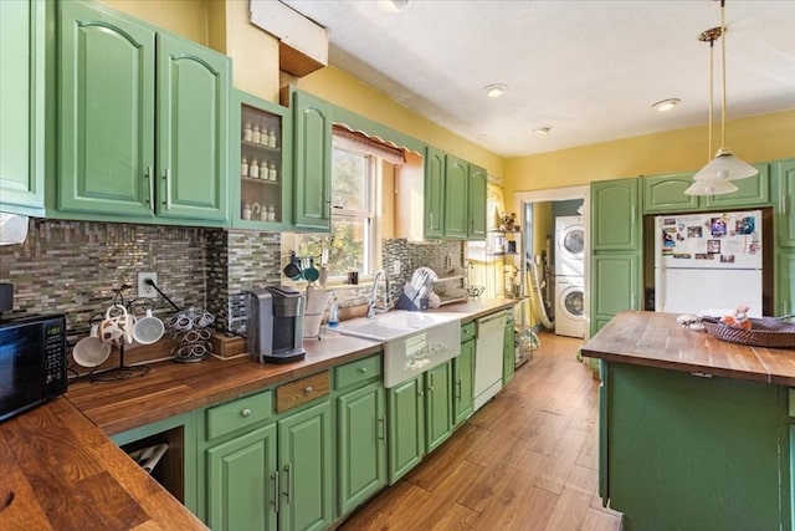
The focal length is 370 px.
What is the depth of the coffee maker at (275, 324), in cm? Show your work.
Edges: (276, 285), (276, 362)
Actual span ~ 32.9 cm
Span in the image = 362 - 285 = 77 px
Depth = focal length * actual span / span in the image = 370 * 32.9 / 77 = 158.1 cm
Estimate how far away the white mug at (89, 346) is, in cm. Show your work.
Edges: (98, 325), (71, 355)
Actual span ~ 14.4 cm
Span in the image = sqrt((98 - 71)**2 + (355 - 325)**2) = 40 px
Depth = focal length * actual span / span in the image = 370 * 14.4 / 40 = 133.2 cm
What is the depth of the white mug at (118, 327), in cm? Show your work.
Edges: (117, 304), (117, 345)
Actual span ~ 15.0 cm
Span in the image = 345 - 304 = 41 px
Depth = focal length * actual span / span in the image = 370 * 15.0 / 41 = 135.4 cm
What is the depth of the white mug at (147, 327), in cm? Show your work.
Edges: (136, 342), (159, 318)
Actual span ~ 13.1 cm
Span in the image = sqrt((159 - 136)**2 + (342 - 318)**2) = 33 px
Depth = focal length * actual span / span in the image = 370 * 13.1 / 33 = 146.9 cm
